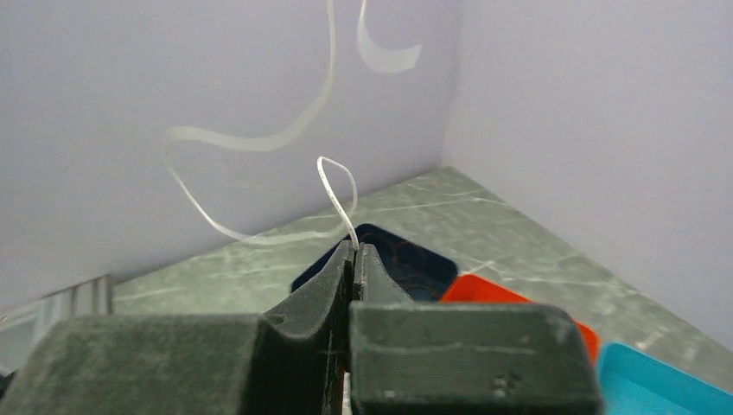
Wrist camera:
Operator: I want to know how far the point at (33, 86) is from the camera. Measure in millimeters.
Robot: 444 millimetres
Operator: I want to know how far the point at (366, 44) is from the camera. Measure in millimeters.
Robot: 648 millimetres
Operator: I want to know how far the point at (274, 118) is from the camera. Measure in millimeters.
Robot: 626 millimetres
